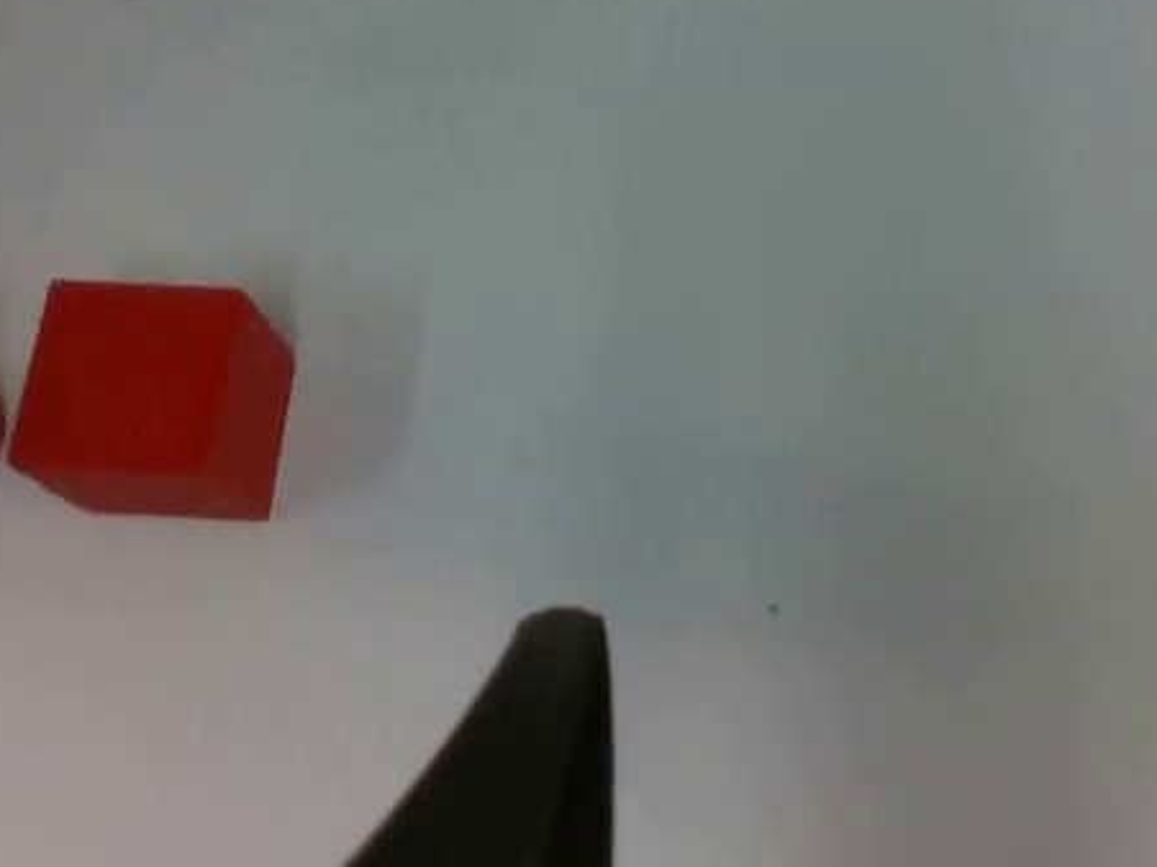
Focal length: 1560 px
* **width across the red cube at (152,411) (mm):** 64
* **distance camera to the red cube at (152,411) (mm):** 366
